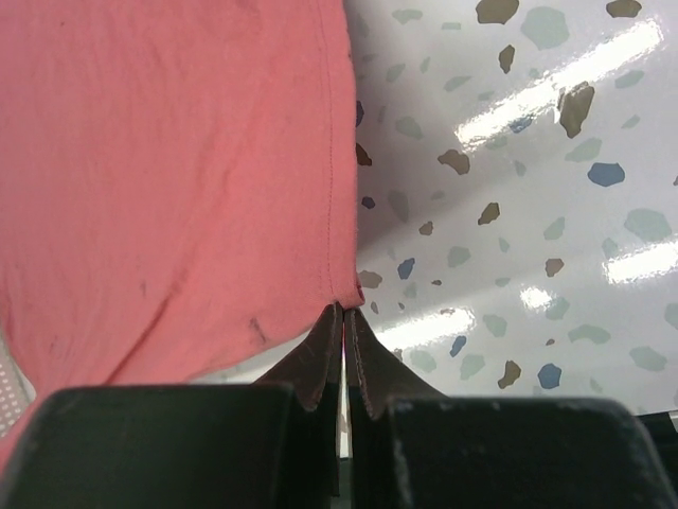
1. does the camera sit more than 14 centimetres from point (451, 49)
yes
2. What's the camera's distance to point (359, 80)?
25.8 centimetres
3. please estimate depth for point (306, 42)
25.9 centimetres
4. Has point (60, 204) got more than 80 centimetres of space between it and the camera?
no
